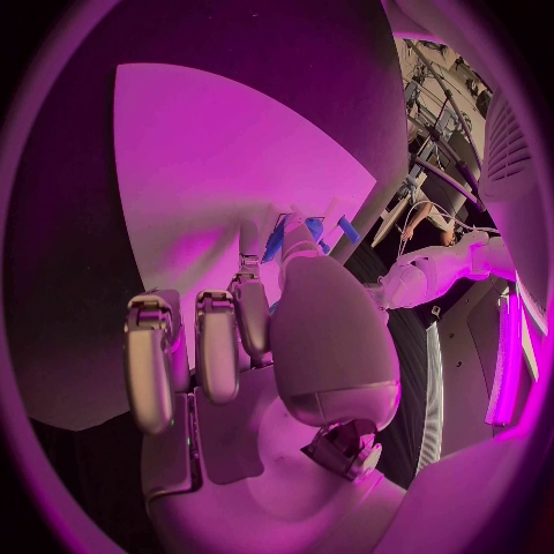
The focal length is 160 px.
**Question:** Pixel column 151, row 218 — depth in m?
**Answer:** 0.073 m

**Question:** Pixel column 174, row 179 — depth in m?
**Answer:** 0.069 m

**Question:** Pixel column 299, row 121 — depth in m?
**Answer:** 0.092 m

